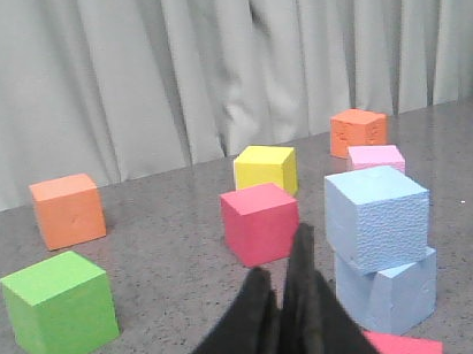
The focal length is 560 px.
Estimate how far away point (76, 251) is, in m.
0.62
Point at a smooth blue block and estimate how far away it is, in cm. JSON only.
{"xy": [375, 206], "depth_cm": 40.9}
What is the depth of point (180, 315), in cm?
49.4
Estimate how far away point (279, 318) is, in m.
0.12
